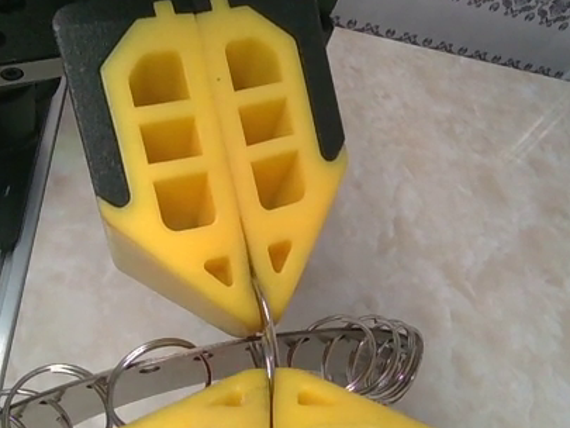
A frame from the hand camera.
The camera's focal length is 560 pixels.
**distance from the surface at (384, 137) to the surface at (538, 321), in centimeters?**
22.8 cm

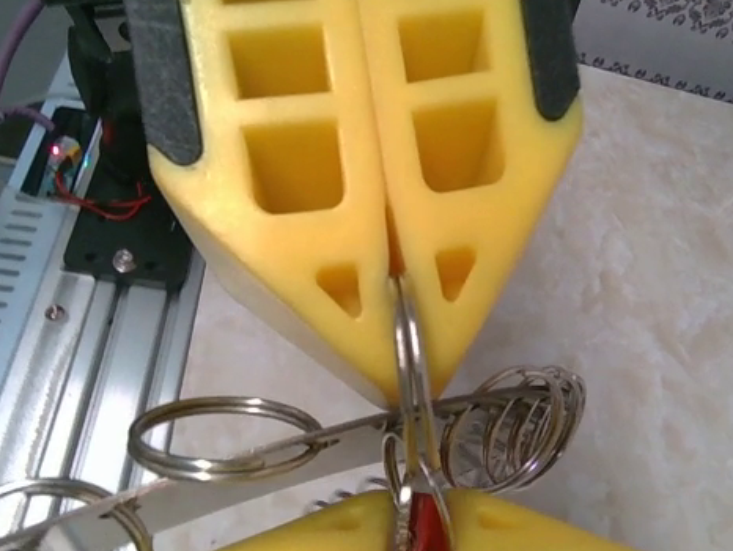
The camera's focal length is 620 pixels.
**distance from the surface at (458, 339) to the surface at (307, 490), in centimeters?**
30.4 cm

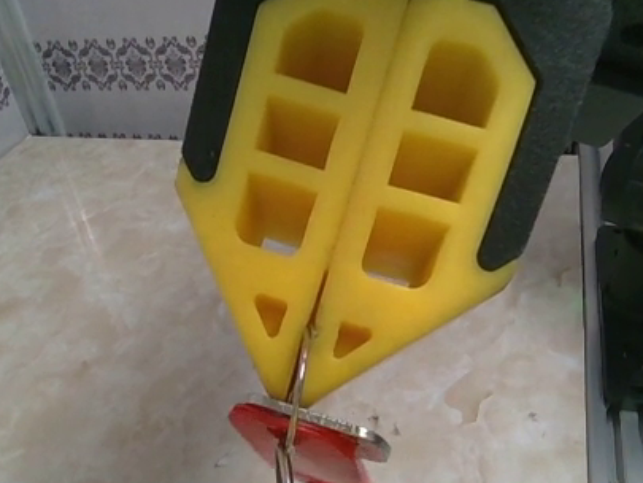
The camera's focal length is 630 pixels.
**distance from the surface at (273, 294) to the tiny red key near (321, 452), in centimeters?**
2.7 cm

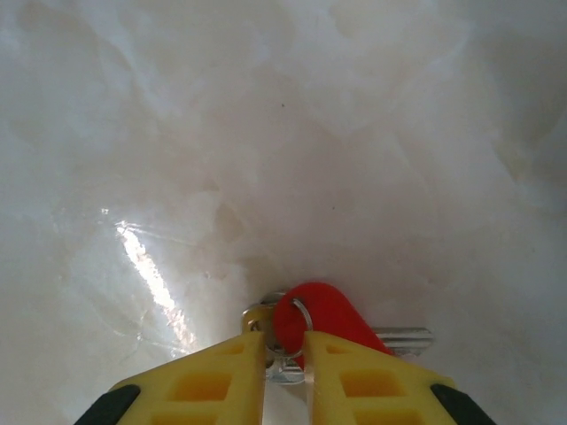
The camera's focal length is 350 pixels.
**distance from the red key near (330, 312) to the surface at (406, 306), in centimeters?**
2.2 cm

